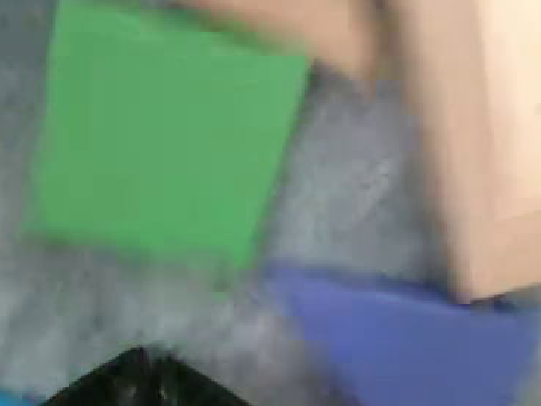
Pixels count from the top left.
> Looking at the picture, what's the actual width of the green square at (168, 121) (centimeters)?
Approx. 3.7 centimeters
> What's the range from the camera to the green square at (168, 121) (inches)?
Approx. 4.0 inches
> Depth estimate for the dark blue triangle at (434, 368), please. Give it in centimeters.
Approx. 11.9 centimeters
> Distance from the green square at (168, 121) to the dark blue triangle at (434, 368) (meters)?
Approx. 0.064 meters
